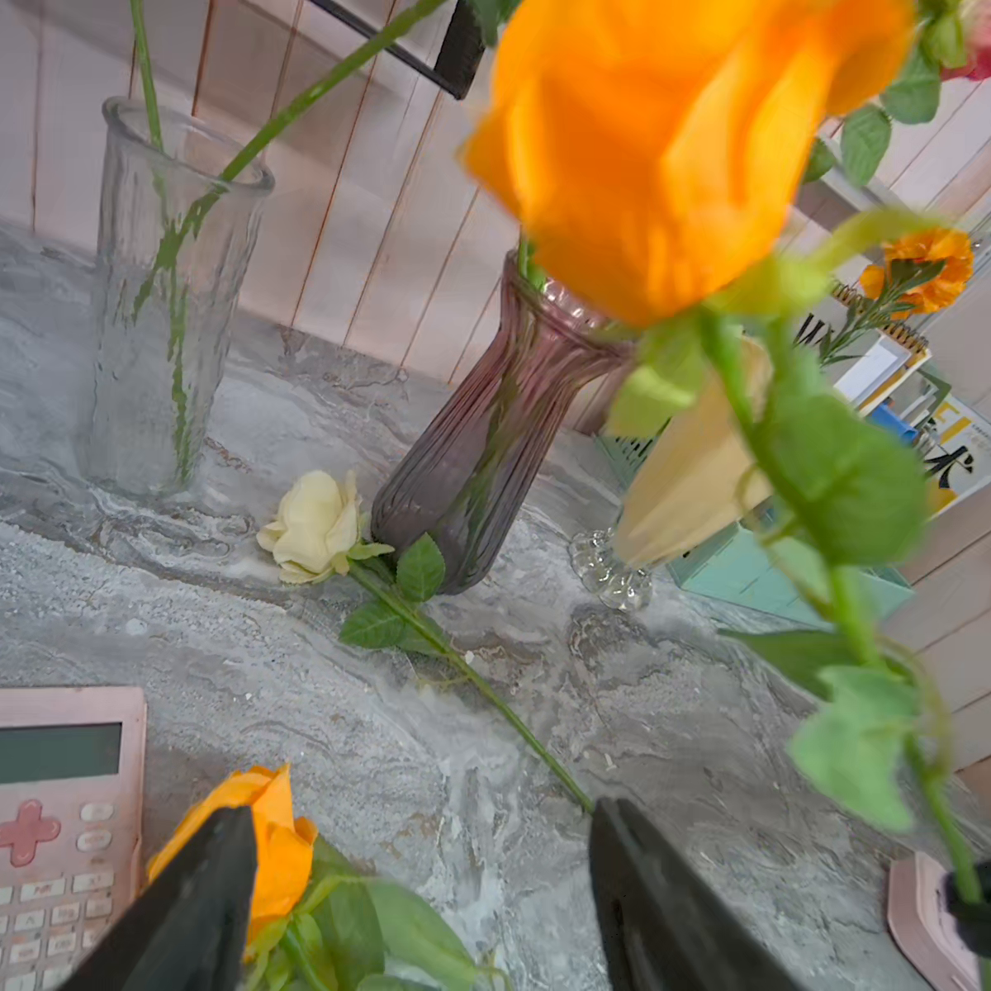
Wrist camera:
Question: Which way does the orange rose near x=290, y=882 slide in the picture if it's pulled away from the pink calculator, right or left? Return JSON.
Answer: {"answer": "right"}

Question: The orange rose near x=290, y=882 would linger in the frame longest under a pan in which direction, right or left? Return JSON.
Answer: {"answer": "left"}

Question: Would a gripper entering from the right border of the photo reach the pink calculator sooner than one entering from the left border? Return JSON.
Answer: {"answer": "no"}

